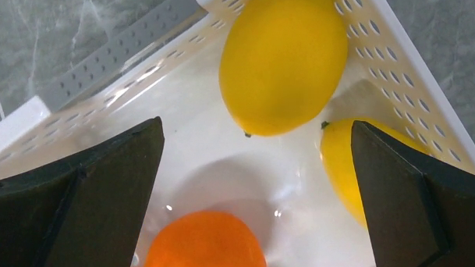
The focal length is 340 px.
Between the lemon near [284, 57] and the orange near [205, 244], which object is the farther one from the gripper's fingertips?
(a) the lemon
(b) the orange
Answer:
b
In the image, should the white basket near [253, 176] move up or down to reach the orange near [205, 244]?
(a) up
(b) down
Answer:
b
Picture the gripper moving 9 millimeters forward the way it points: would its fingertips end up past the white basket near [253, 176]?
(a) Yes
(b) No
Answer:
b
